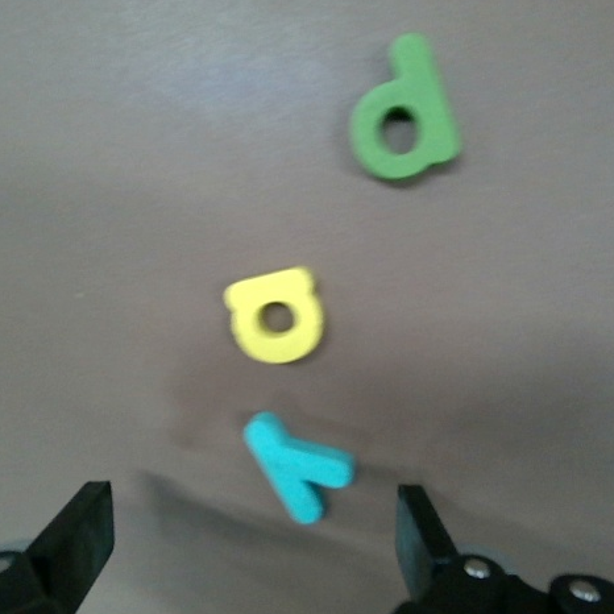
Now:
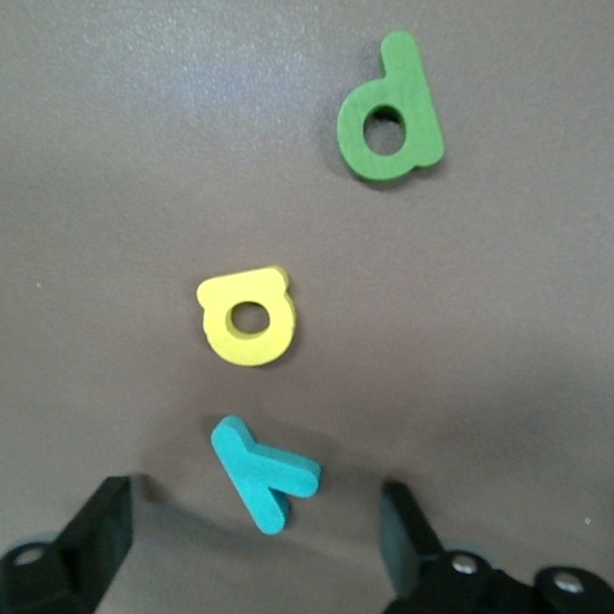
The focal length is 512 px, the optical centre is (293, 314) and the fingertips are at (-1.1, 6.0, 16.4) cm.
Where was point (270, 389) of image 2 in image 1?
[301, 385]
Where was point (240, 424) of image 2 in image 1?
[273, 420]
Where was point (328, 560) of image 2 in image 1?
[364, 548]
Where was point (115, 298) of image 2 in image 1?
[149, 304]
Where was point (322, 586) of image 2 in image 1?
[359, 574]
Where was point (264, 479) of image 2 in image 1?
[298, 471]
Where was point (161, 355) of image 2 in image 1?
[194, 356]
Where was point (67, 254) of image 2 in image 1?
[103, 265]
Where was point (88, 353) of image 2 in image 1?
[125, 357]
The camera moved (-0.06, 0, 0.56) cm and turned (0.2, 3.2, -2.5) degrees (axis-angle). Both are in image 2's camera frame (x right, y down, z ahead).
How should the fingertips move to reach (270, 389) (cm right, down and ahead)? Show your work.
Same point in image 1: (301, 385)
Lens distortion: small
With the camera's turn undone = (301, 385) rotated by (-0.2, -3.2, 2.5) degrees = (269, 387)
Parallax in y = 387 - 389 = -2 px, too small to triangulate
Estimated depth ≈ 14.6 cm
Right of the camera = (x - centre x) · depth / focal length = (270 - 293) · 14.6 / 512 = -0.7 cm
Down from the camera = (y - centre y) · depth / focal length = (389 - 314) · 14.6 / 512 = 2.1 cm
Offset = (right, down, depth) - fingertips = (-0.7, 2.1, 14.6) - (-1.1, 6.0, 16.4) = (0.4, -3.9, -1.8) cm
Is that point where the fingertips would close? no
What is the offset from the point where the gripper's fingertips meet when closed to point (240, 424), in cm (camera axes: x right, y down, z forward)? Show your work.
Same point in image 1: (273, 420)
Lens distortion: small
With the camera's turn undone = (273, 420) rotated by (-0.2, -3.2, 2.5) degrees = (240, 421)
Parallax in y = 421 - 424 = -3 px, too small to triangulate
Estimated depth ≈ 14.6 cm
Right of the camera = (x - centre x) · depth / focal length = (240 - 293) · 14.6 / 512 = -1.5 cm
Down from the camera = (y - centre y) · depth / focal length = (424 - 314) · 14.6 / 512 = 3.1 cm
Offset = (right, down, depth) - fingertips = (-1.5, 3.1, 14.6) - (-1.1, 6.0, 16.4) = (-0.4, -2.9, -1.8) cm
Is that point where the fingertips would close? no
